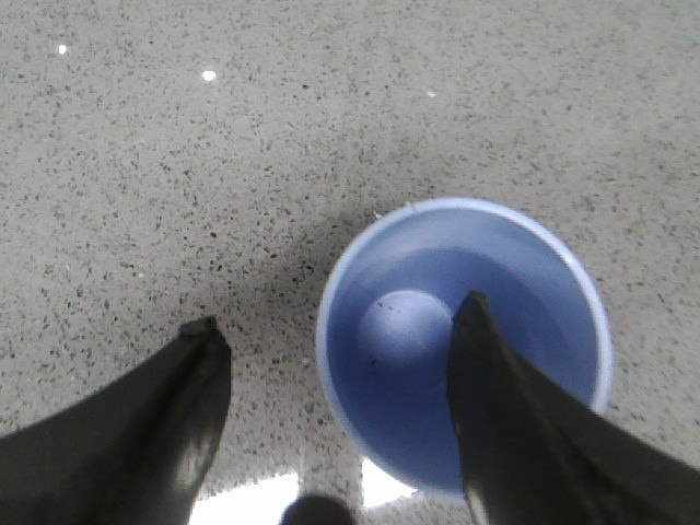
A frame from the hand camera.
Compute the depth of the point at (677, 123) in camera coordinates. Answer: 274 mm
When you look at this photo, can you tell me which of the two, the point at (278, 189) or the point at (350, 258), is positioned farther away from the camera that took it? Answer: The point at (278, 189)
Give me the depth of the point at (289, 458). Answer: 235 mm
What is the depth value of the point at (264, 39)? Answer: 280 mm
What depth does the camera see the point at (44, 324) at? Answer: 246 mm
Give an estimate of the distance between the point at (278, 189) and the point at (205, 427). Answer: 170 mm
Along the viewing direction, how far away is the point at (205, 427)? Answer: 102 mm
